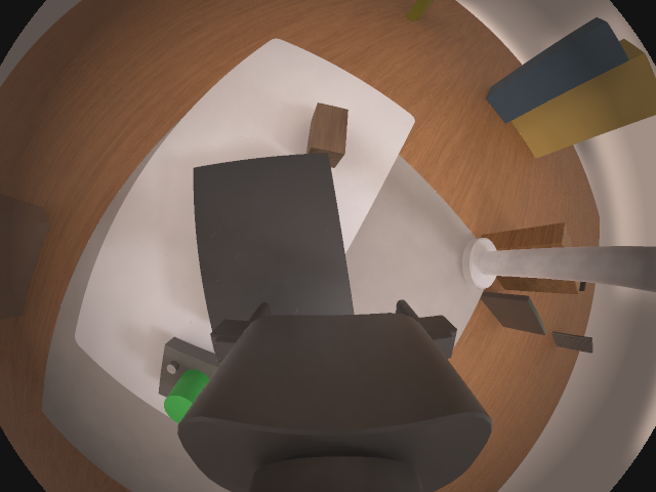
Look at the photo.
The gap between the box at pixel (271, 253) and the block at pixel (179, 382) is 36 millimeters.
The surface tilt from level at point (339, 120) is 0°.
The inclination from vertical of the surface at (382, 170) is 90°.
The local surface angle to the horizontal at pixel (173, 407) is 0°.
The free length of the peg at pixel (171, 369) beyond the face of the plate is 13 millimeters.
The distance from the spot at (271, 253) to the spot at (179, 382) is 171 millimeters.
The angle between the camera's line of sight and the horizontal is 75°.
